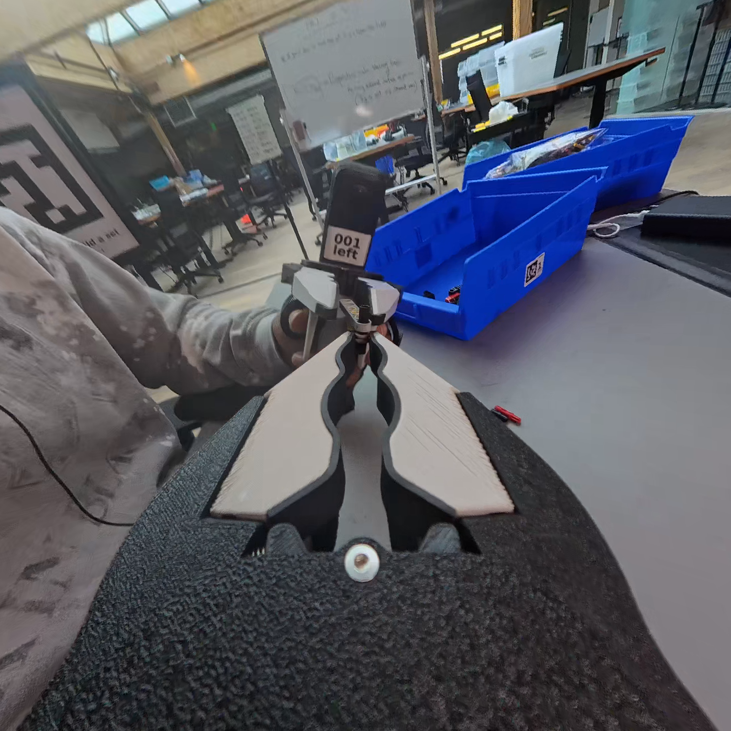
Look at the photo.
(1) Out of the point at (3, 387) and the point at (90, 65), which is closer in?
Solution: The point at (3, 387).
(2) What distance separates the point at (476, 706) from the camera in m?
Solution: About 0.04 m.
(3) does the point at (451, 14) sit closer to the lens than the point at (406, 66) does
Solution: Nope.
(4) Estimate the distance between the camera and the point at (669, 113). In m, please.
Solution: About 3.69 m.
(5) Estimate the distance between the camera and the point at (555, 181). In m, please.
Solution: About 0.43 m.
